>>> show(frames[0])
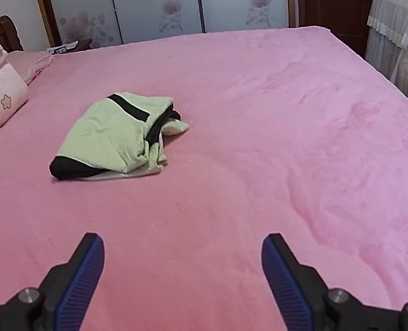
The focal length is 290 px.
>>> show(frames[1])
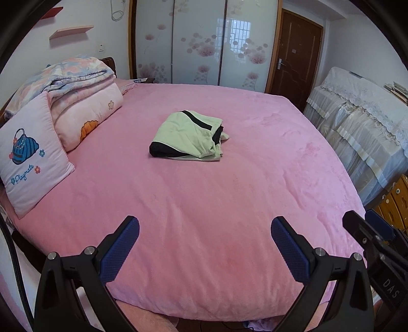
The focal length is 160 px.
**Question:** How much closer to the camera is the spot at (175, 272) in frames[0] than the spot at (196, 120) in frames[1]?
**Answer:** 29.0 cm

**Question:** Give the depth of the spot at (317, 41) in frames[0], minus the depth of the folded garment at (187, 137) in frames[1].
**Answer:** 61.7 cm

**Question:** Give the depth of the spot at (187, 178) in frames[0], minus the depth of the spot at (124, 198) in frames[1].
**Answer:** 15.4 cm

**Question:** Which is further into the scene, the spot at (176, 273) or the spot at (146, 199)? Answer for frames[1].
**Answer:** The spot at (146, 199)

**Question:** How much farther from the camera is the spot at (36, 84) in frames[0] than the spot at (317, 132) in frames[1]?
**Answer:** 42.3 cm

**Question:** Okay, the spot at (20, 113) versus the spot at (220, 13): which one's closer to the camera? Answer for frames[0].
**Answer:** The spot at (20, 113)

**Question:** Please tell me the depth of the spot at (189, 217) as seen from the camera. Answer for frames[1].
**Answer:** About 41.6 cm

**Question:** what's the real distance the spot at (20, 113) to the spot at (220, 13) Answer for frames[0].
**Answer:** About 169.6 cm

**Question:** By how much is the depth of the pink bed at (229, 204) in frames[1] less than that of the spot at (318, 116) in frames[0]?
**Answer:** 27.3 cm

